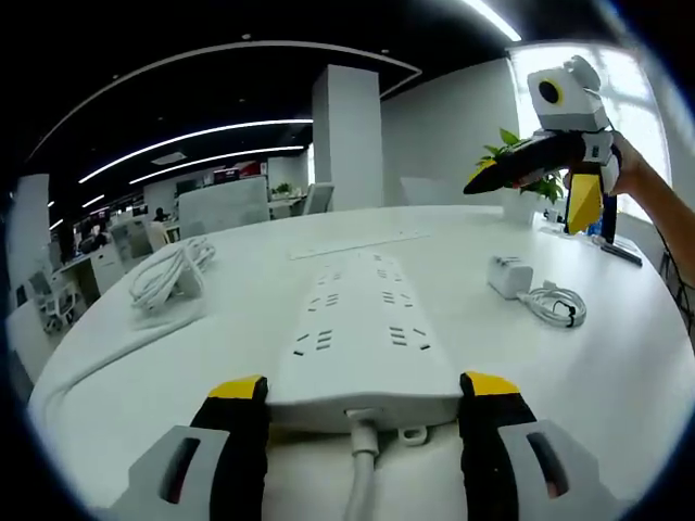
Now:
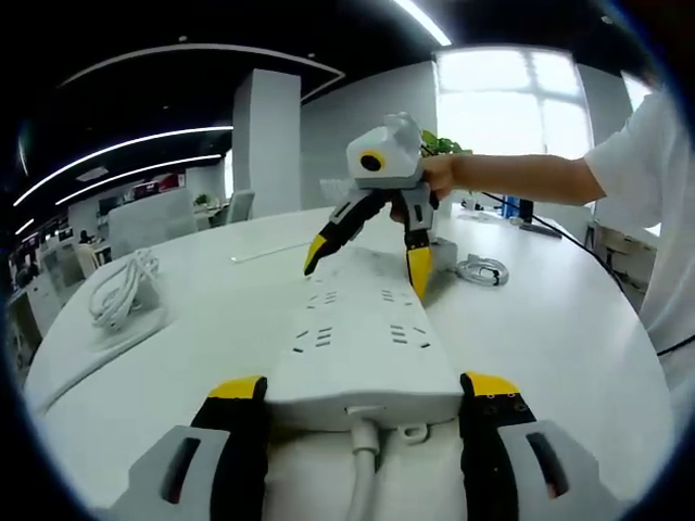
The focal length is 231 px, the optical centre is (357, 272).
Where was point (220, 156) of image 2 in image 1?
[303, 148]
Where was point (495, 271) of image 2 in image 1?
[572, 308]
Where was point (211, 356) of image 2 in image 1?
[226, 362]
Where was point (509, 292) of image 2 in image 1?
[581, 338]
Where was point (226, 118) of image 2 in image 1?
[306, 112]
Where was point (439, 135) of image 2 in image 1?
[520, 136]
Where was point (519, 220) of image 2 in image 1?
[601, 240]
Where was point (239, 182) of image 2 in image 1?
[320, 174]
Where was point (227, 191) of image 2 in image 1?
[310, 182]
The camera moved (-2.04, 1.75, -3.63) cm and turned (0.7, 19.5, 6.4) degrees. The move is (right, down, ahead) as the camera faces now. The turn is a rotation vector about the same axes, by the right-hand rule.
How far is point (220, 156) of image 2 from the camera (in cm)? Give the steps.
In image 1: (303, 148)
Lens distortion: too large to triangulate
Estimated depth ≈ 440.1 cm
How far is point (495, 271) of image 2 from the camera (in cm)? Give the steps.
In image 1: (572, 308)
Lens distortion: too large to triangulate
Estimated depth ≈ 24.1 cm
